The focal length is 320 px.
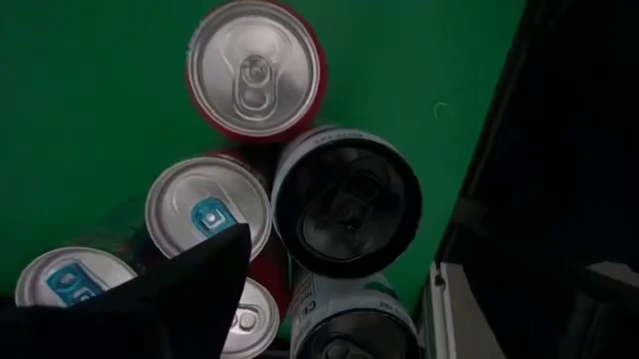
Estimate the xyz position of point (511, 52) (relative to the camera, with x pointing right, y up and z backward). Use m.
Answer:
(0.159, 0.109, -0.268)

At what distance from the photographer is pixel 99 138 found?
242 mm

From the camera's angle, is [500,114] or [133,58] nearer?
[133,58]

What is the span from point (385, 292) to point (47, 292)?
0.470 feet

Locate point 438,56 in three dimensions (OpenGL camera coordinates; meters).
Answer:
(0.095, 0.102, -0.260)

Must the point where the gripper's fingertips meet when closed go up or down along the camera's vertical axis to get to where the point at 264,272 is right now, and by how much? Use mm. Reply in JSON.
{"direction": "down", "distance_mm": 26}

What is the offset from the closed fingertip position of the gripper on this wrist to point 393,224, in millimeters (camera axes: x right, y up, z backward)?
(16, 3, -10)

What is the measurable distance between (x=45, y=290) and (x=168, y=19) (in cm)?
18.8

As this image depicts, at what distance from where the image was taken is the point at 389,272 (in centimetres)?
30.1

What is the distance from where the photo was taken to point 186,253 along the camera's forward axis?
3.20 inches

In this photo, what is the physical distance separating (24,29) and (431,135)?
0.31 meters

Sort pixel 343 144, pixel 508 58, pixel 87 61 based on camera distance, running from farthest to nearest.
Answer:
pixel 508 58
pixel 87 61
pixel 343 144

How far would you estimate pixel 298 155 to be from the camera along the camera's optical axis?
0.11 m

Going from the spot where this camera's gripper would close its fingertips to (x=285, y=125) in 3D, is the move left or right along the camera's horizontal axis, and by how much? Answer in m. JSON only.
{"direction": "left", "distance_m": 0.026}

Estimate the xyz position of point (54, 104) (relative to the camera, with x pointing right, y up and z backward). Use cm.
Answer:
(-19.4, 5.7, -23.2)

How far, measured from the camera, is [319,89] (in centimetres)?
14.2

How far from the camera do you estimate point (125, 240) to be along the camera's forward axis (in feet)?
0.48

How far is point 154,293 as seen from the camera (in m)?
0.06

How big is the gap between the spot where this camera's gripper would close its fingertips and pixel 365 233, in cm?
1.1

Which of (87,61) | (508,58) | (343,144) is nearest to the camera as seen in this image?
(343,144)

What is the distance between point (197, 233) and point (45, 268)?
6.4cm

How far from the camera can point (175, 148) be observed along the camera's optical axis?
0.25 meters

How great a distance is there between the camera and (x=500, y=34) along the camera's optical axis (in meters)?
0.26

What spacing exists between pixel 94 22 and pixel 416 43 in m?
0.24

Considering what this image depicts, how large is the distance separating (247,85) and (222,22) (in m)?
0.03

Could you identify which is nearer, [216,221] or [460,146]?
[216,221]

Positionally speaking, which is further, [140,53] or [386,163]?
[140,53]
